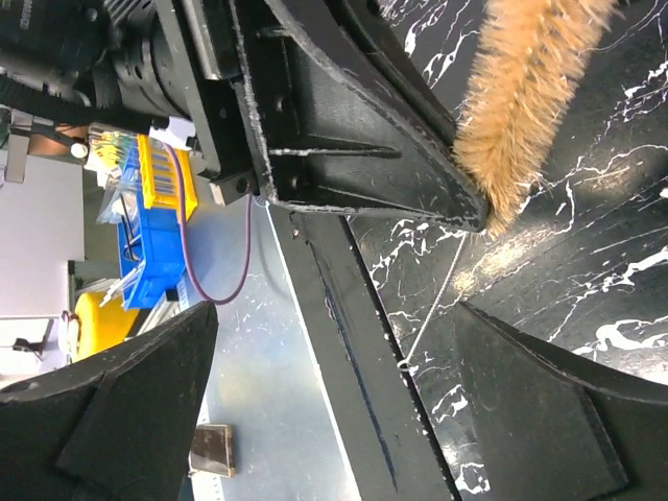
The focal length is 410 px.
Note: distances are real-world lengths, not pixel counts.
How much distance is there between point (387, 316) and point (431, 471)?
0.497ft

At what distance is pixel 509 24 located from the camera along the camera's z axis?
92mm

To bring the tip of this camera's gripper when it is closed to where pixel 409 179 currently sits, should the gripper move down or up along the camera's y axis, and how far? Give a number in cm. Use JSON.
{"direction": "up", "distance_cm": 4.4}

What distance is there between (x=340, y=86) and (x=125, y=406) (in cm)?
10.7

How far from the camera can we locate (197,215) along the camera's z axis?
832mm

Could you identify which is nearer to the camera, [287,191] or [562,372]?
[562,372]

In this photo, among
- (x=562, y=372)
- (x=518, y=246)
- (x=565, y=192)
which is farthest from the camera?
(x=518, y=246)

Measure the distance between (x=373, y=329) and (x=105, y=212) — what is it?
0.79 metres

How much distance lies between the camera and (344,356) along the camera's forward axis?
0.47m

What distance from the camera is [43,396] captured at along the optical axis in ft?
0.21

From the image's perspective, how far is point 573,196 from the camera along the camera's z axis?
305 mm

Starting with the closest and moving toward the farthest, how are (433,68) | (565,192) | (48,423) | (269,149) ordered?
(48,423) < (269,149) < (565,192) < (433,68)

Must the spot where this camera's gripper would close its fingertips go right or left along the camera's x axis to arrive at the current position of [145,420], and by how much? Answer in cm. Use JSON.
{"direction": "left", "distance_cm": 4.1}

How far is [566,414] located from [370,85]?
100 mm

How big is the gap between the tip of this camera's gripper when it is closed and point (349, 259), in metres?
0.34

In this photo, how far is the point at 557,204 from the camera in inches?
12.34

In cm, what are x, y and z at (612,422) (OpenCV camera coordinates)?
(4.2, 2.5, 6.1)

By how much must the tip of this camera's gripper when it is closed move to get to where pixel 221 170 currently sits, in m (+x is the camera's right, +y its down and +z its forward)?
(-0.043, -0.052, 0.007)

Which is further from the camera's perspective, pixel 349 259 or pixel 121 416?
pixel 349 259

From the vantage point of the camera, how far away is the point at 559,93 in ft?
0.32

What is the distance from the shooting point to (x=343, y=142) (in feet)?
0.46

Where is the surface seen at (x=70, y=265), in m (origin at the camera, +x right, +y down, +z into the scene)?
(-1.495, 0.059, 2.261)

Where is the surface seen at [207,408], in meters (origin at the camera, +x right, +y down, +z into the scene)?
(-0.236, 0.276, 0.732)

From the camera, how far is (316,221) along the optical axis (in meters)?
0.53

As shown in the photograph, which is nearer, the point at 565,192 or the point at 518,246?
the point at 565,192

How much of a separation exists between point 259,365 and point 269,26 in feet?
1.80

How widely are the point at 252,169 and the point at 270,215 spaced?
1.527 feet
